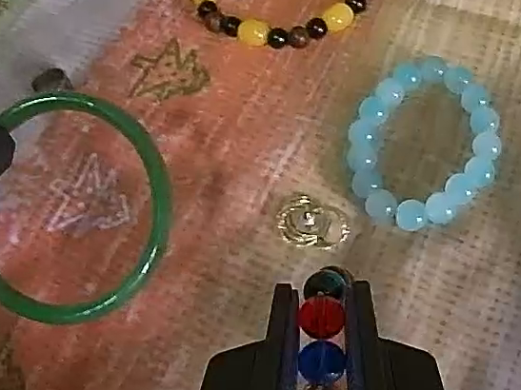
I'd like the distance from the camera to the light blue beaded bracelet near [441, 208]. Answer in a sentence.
Looking through the camera, the light blue beaded bracelet near [441, 208] is about 21.1 centimetres away.

